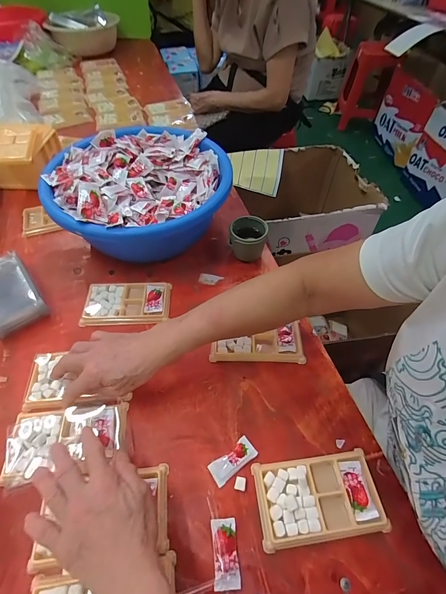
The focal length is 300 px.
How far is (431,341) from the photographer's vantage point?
0.255 metres

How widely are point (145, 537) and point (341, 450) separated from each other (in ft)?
0.798

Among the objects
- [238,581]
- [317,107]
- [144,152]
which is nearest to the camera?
[238,581]

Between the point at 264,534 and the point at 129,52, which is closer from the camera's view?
the point at 264,534

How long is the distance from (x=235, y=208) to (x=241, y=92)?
0.638 metres

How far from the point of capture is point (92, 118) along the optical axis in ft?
2.944

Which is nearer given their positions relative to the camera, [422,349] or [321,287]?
[422,349]

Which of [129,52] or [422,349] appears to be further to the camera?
[129,52]

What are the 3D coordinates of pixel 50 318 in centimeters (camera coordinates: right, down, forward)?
(-27.6, 3.4, 48.6)

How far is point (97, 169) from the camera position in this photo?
497mm

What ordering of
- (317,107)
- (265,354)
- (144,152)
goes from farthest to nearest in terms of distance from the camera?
(317,107)
(144,152)
(265,354)

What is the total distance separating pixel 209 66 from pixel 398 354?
4.109 feet

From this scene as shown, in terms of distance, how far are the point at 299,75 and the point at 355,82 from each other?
1.550 metres

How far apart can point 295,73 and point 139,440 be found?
1175 millimetres

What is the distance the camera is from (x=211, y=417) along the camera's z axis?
399 mm

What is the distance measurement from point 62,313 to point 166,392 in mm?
223

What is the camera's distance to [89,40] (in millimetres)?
1171

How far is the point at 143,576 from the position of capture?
9.62 inches

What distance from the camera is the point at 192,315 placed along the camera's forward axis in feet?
1.207

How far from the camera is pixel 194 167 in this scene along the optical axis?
56.6cm

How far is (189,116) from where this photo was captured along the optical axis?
35.36 inches

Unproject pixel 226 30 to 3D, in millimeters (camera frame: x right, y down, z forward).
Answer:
(13, -845, 962)

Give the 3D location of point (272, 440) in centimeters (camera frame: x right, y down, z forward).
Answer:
(6.3, 18.1, 38.2)
